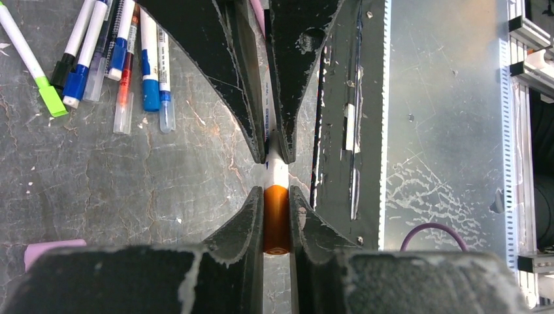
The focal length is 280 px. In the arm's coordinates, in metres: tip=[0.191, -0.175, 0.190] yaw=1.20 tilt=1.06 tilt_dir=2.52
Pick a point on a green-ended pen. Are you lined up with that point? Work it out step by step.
Green-ended pen: pixel (47, 91)
Going straight down, the gripper lands at: (212, 194)
Offset right in the image ≈ -0.151 m
Offset up in the image ≈ 0.091 m
Image right, in the arm's axes = (cos(yaw), sin(yaw)) = (cos(1.20), sin(1.20)) = (0.362, 0.932)
Image up, in the arm's axes = (-sin(yaw), cos(yaw)) = (-0.932, 0.362)
Move = offset right · image right + offset up · image up = -0.151 · (0.362, 0.932) + 0.091 · (-0.932, 0.362) = (-0.139, -0.108) m
New position = tip + move = (0.191, -0.175) + (-0.139, -0.108) = (0.052, -0.283) m
Length of the move = √((-0.139)² + (-0.108)²) = 0.176 m
Lined up (within 0.02 m)? 0.176 ≥ 0.02, so no
